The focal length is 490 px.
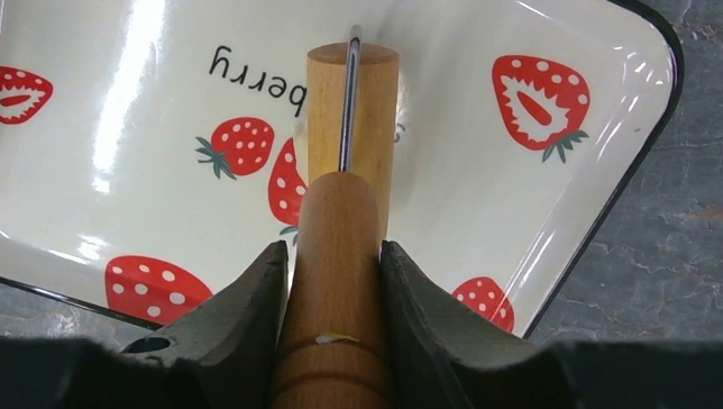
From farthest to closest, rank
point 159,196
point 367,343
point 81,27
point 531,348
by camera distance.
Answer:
point 159,196, point 81,27, point 367,343, point 531,348

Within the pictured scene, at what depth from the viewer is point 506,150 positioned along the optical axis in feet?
0.895

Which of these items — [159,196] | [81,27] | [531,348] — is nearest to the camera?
[531,348]

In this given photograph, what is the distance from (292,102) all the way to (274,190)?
5.1 centimetres

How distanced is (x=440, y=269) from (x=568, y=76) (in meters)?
0.129

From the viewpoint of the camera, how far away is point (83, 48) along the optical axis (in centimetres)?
23.7

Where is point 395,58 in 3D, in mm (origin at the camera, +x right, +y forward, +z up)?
(14, 205, 61)

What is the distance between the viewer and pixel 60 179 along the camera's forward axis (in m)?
0.263

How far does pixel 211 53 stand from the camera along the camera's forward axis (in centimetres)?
24.3

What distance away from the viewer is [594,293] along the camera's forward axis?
1.042ft

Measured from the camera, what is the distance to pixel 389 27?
244 mm

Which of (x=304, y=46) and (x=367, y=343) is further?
(x=304, y=46)

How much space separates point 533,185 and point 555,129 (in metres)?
0.033

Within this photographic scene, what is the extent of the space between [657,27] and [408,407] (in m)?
0.246

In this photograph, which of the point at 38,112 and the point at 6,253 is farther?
the point at 6,253

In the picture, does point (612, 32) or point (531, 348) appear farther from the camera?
point (612, 32)

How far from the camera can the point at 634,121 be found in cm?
27.1

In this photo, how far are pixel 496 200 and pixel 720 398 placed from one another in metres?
0.257

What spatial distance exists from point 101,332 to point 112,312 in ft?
0.087

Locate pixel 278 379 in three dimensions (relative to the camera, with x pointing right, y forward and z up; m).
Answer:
(-0.018, 0.104, -0.038)

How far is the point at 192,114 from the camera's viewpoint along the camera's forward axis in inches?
10.00

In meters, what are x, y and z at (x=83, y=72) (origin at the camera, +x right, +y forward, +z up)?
(-0.144, 0.242, 0.068)

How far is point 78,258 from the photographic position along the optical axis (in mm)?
282
